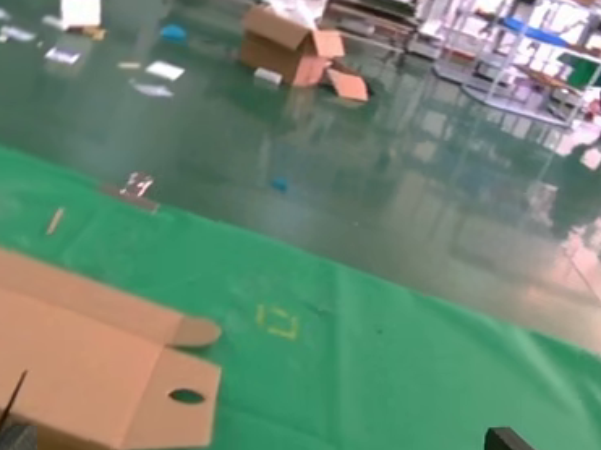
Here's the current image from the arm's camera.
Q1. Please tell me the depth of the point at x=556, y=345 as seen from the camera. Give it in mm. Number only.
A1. 753

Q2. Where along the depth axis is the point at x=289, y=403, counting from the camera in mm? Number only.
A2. 508

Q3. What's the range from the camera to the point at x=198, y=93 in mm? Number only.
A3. 3817

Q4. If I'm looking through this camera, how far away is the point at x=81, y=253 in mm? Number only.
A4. 579

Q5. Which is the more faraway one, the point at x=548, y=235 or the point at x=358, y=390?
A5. point at x=548, y=235

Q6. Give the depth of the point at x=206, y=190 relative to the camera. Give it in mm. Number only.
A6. 2719

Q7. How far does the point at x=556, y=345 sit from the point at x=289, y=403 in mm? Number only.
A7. 380

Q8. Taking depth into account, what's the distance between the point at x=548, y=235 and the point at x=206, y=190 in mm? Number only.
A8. 2133

